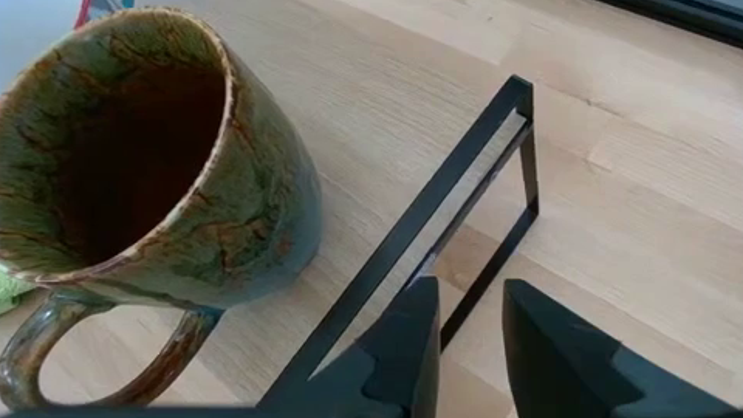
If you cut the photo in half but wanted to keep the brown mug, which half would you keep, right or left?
left
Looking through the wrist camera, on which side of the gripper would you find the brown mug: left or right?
left
